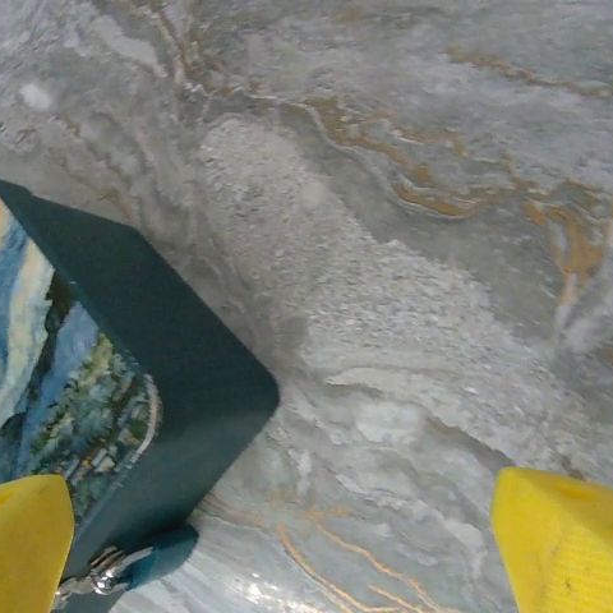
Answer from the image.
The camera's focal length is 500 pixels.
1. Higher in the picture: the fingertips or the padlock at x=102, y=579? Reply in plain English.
In the picture, the fingertips appear higher than the padlock at x=102, y=579.
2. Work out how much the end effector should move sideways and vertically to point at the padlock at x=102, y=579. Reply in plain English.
6.3 cm to the left and 9.2 cm down in the end effector's frame.
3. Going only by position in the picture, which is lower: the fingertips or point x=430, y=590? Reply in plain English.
Point x=430, y=590 is lower in the picture.
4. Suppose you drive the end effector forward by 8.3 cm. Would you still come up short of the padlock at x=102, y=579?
No
